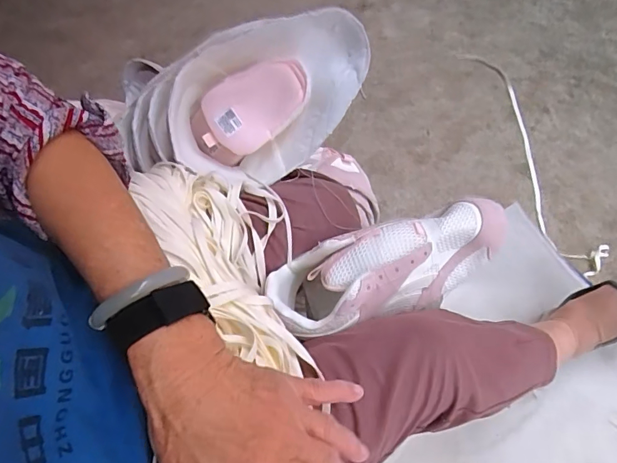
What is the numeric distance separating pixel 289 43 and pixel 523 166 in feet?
2.013

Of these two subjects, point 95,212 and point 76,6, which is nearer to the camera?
point 95,212

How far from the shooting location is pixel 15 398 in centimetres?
26.2

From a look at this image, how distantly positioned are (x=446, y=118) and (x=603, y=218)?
0.366 metres

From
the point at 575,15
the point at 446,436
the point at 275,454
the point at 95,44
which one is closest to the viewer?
the point at 275,454

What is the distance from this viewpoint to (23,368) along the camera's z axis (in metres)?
0.269

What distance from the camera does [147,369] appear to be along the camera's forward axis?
0.847 feet

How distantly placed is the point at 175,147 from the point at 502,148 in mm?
712

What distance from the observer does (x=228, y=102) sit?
19.82 inches

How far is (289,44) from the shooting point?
495 mm

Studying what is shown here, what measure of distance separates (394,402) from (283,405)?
0.124 metres

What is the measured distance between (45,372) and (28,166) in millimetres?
129

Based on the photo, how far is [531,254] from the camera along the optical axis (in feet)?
2.528

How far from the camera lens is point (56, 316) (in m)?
0.288

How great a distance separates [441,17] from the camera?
1.144 metres

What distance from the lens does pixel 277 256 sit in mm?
464

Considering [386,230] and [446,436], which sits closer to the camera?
[386,230]

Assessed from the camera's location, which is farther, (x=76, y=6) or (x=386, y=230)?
(x=76, y=6)

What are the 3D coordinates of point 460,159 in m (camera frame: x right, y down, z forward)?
(0.314, -0.147, 0.916)

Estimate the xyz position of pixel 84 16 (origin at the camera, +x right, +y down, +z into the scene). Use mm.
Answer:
(-630, -601, 1245)

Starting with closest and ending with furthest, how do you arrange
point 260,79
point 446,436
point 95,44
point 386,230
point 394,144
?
point 386,230, point 260,79, point 446,436, point 394,144, point 95,44

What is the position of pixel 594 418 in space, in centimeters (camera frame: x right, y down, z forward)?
(42.4, 27.7, 65.8)

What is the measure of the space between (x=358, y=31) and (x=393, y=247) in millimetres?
234
